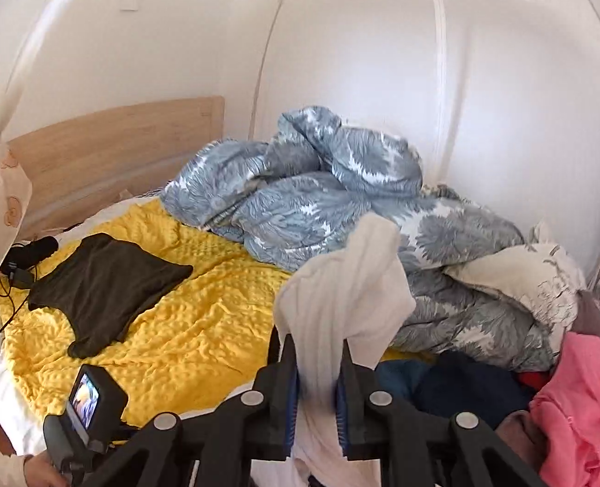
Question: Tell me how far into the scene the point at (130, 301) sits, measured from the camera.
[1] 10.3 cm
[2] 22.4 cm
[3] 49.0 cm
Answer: 3

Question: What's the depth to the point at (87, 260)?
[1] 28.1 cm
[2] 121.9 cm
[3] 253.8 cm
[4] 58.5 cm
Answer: 4

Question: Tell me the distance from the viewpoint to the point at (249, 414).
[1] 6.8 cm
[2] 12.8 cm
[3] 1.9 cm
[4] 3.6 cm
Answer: 1

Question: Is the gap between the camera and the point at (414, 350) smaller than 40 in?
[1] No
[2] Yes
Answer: 2

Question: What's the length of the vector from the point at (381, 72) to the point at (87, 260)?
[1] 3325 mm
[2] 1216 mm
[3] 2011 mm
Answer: 2

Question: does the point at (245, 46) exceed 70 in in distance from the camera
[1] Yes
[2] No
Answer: 2

